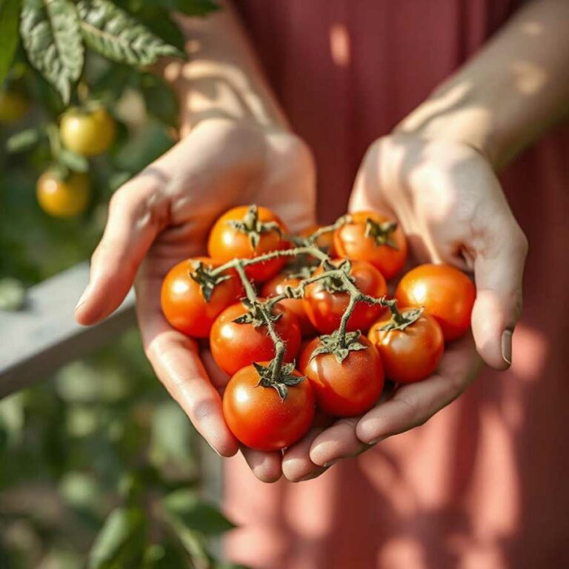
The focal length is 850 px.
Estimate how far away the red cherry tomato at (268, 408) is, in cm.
26.7
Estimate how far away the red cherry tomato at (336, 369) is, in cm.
27.7
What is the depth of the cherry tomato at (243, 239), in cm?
32.4
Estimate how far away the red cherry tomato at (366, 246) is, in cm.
32.9
